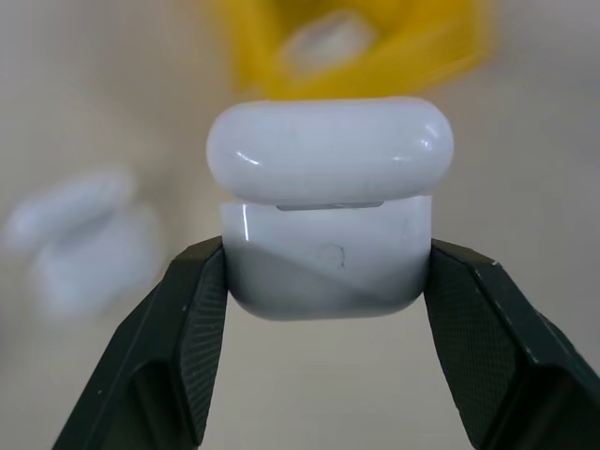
how far point 281,253 from the white case @ 328,211
Answer: 0.6 inches.
depth from camera for point 281,253
Options: 1.9 inches | 3.3 inches | 1.1 inches | 0.6 inches
Answer: 3.3 inches
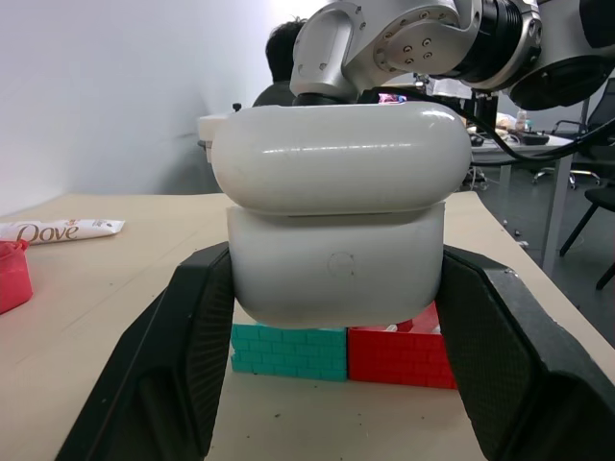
how far point 122,283 from point 455,136
Options: 15.9 inches | 4.6 inches | 29.6 inches | 8.6 inches
Answer: 15.9 inches
depth from camera for the case @ 335,251
Options: 7.0 inches | 3.2 inches
Answer: 3.2 inches
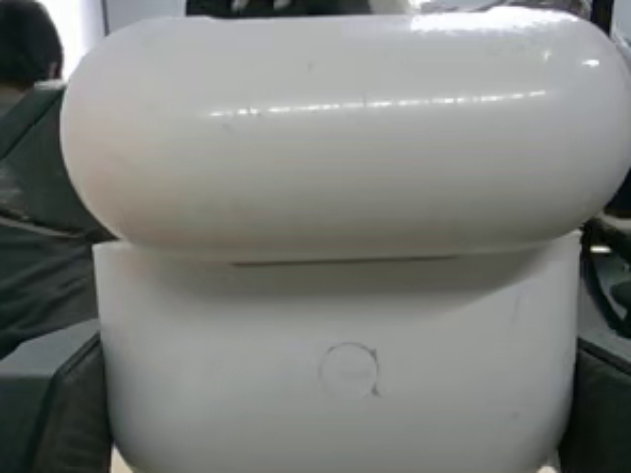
how far the case @ 343,285 from point 522,232
Answer: 0.7 inches.
depth from camera for point 88,165
Options: 3.1 inches | 1.5 inches
Answer: 3.1 inches
